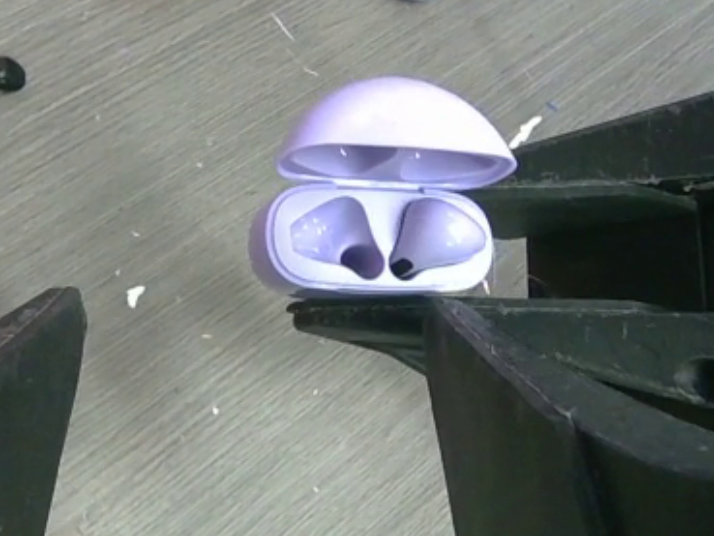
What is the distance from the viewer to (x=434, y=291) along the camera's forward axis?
15.2 cm

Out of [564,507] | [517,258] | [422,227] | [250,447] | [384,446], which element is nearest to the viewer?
[564,507]

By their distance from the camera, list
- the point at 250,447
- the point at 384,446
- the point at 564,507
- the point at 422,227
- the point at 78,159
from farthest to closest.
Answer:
the point at 384,446
the point at 250,447
the point at 78,159
the point at 422,227
the point at 564,507

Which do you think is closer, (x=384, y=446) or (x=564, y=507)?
(x=564, y=507)

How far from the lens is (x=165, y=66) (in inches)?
13.46

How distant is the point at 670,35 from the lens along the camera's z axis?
1.614ft

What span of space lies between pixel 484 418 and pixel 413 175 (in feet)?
0.177

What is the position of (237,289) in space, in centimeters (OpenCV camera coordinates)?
(-5.6, 1.0, 34.7)

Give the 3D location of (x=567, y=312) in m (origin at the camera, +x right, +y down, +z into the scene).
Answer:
(0.041, 0.009, 0.158)

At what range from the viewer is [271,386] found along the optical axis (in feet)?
1.151

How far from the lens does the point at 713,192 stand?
0.549 feet

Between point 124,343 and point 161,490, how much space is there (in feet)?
0.213

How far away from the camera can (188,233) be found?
0.340m

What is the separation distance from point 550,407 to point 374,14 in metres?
0.338

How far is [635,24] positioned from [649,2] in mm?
21

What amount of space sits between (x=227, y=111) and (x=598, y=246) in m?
0.207

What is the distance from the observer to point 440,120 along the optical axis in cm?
13.7

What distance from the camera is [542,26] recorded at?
1.463ft

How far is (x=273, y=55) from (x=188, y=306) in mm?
131

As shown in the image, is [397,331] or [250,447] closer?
[397,331]

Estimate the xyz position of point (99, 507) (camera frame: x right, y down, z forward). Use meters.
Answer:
(-0.108, 0.100, 0.312)

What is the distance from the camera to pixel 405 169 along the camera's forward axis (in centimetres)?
14.6

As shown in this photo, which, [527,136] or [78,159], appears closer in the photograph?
[78,159]
